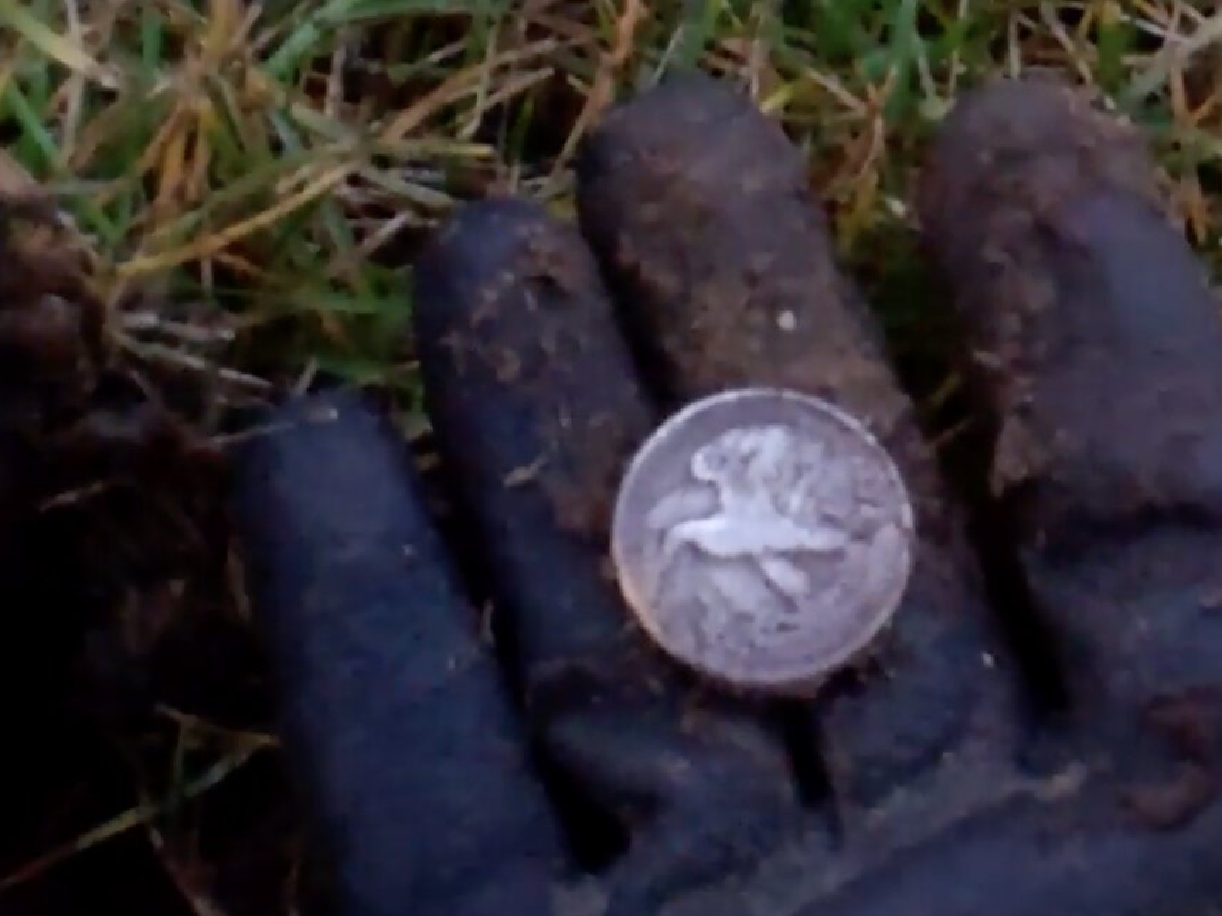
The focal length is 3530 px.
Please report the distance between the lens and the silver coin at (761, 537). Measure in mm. 288 mm.
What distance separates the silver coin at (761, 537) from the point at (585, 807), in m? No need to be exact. 0.03 m.
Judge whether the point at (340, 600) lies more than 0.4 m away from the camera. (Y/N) N.
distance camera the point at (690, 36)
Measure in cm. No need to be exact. 33 cm.
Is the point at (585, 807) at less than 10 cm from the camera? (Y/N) N.
